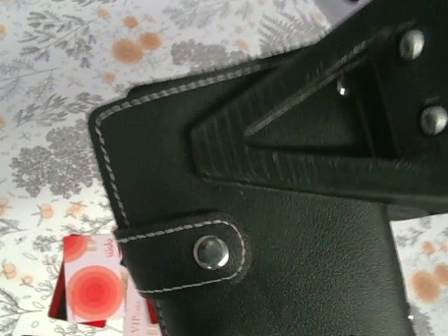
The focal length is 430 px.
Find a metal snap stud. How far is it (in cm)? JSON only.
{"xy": [211, 254], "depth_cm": 12.5}
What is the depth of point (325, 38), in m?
0.117
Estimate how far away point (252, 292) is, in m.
0.127
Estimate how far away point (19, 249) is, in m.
0.407
